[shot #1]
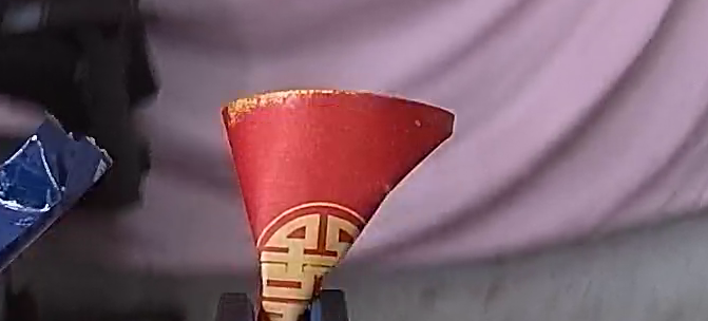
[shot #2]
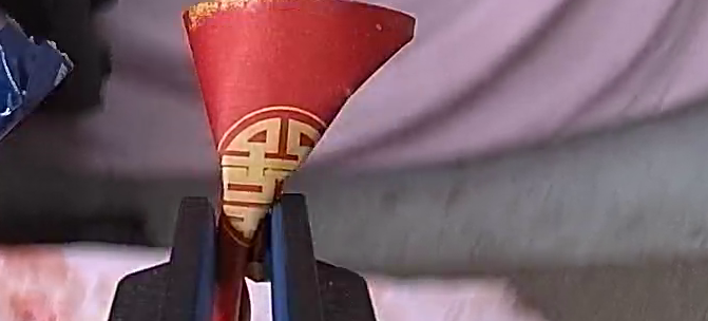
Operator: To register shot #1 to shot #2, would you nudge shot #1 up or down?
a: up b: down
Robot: a
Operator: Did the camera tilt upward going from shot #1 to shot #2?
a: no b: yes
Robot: a
